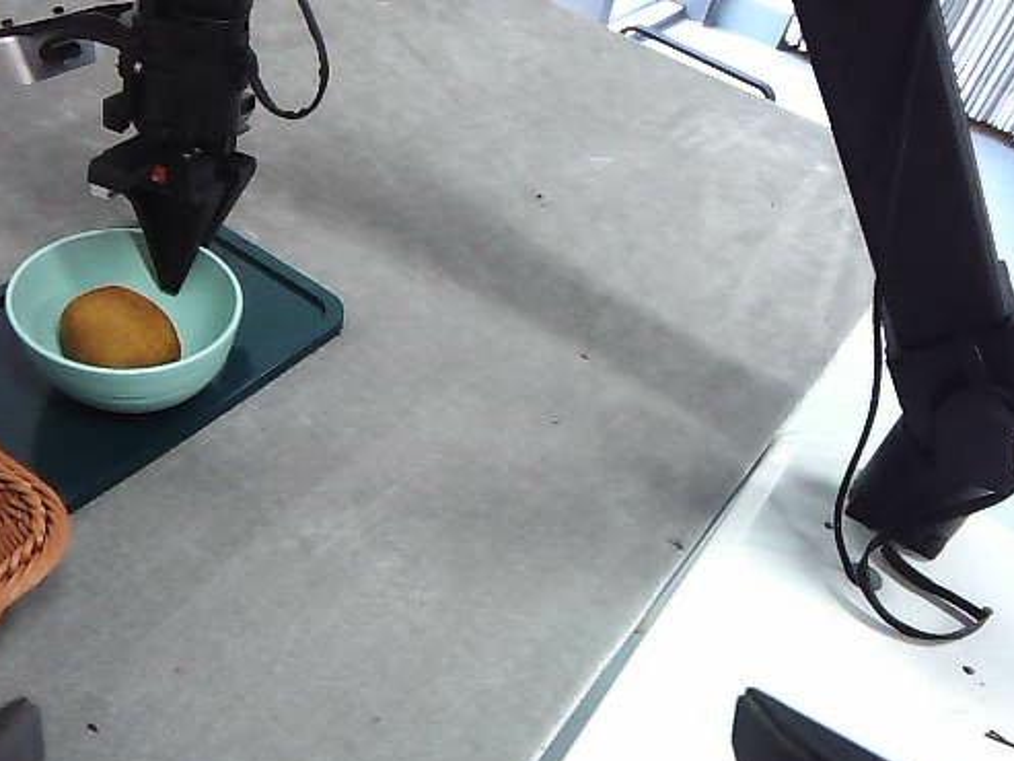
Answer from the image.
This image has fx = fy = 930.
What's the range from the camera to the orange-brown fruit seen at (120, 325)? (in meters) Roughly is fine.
0.50
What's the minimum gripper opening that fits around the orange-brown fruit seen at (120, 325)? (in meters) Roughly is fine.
0.06
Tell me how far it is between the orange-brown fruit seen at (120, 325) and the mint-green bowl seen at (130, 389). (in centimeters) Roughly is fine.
4
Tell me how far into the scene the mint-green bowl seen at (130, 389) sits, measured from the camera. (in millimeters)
486
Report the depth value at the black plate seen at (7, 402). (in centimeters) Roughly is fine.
51
